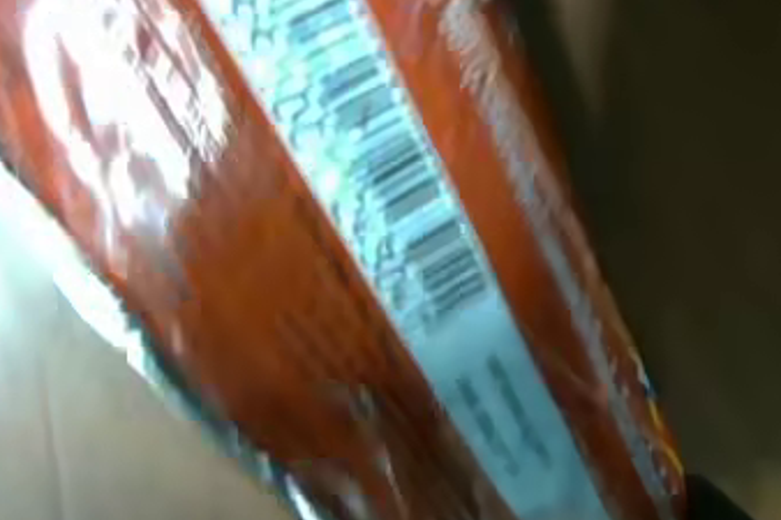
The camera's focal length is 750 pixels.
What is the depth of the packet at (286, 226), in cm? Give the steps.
Physical size ≈ 4.5 cm
Opposite edges: (135, 364), (509, 23)
Size in pixels = √((509 − 135)² + (364 − 23)²) = 506 px
Depth = focal length × physical size ÷ size in pixels = 750 × 4.5 ÷ 506 = 6.7 cm
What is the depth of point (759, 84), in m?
0.08
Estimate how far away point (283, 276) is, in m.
0.07
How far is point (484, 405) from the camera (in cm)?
7.2
